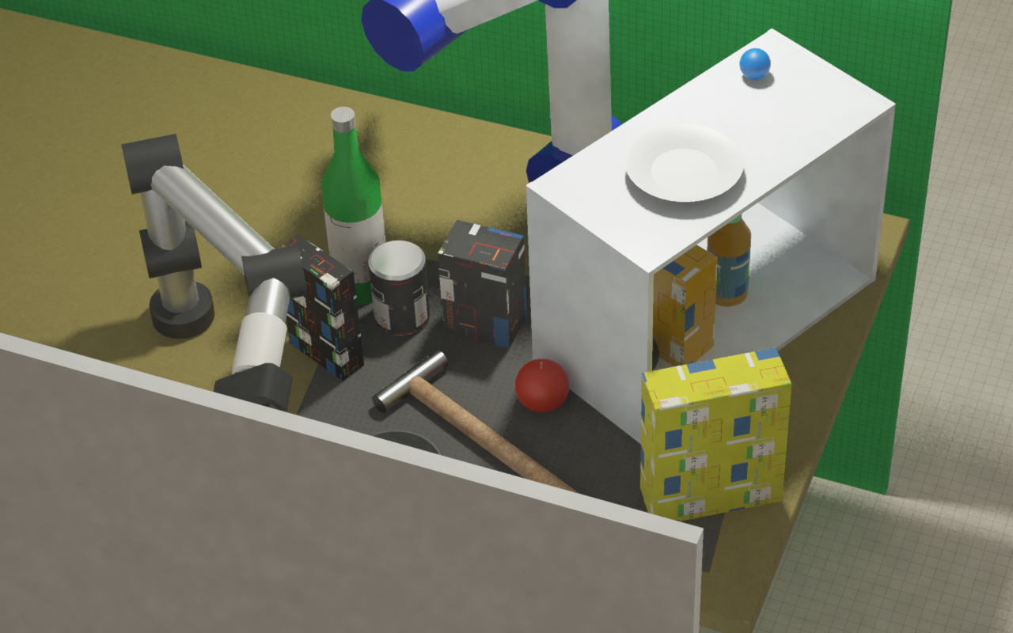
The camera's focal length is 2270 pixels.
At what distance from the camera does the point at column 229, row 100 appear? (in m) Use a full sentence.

The distance from the camera to the point at column 229, row 100 is 3.35 m.

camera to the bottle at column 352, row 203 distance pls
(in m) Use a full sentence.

Looking through the camera, the bottle at column 352, row 203 is about 2.91 m away.

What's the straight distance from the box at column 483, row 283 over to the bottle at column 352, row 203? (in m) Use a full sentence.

As the crow flies, the box at column 483, row 283 to the bottle at column 352, row 203 is 0.20 m.

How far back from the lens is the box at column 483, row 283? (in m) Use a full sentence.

The box at column 483, row 283 has a depth from the camera of 2.90 m.

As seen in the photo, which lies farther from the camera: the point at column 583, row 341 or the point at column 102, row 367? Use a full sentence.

Given the point at column 583, row 341 and the point at column 102, row 367, the farther one from the lens is the point at column 583, row 341.

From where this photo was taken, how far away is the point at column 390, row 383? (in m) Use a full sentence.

The point at column 390, row 383 appears at a camera distance of 2.91 m.

